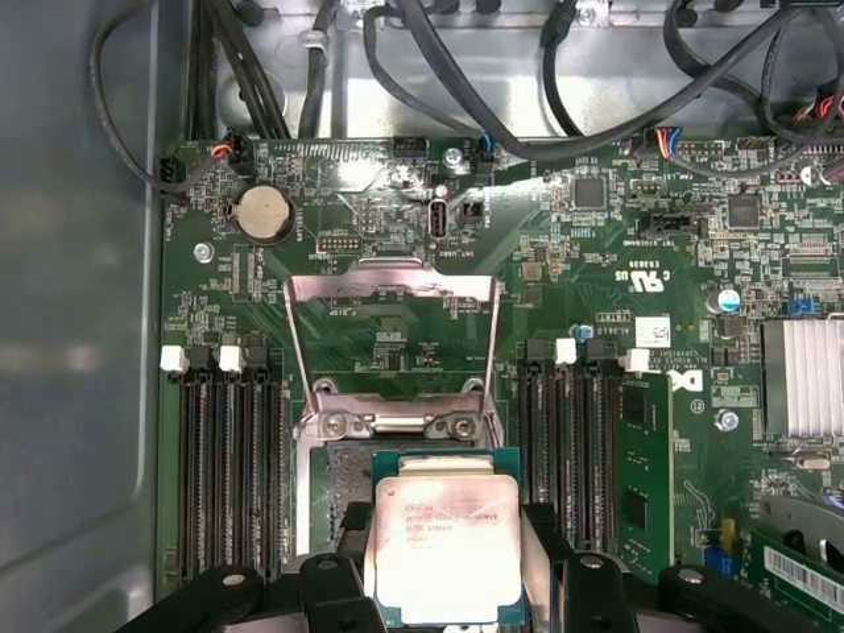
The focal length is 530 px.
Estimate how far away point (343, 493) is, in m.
0.189
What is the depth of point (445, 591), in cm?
15.2
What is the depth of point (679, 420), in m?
0.192
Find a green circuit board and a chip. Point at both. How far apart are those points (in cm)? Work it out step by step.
Green circuit board: at (613, 243), depth ≈ 19.6 cm
Chip: at (743, 207), depth ≈ 19.5 cm
Gap in the image plane ≈ 5.1 cm
Depth gap = 19.6 - 19.5 = 0.1 cm
Straight-line distance = √(gap in the image plane² + depth gap²) = √(5.1² + 0.1²) = 5.1 cm
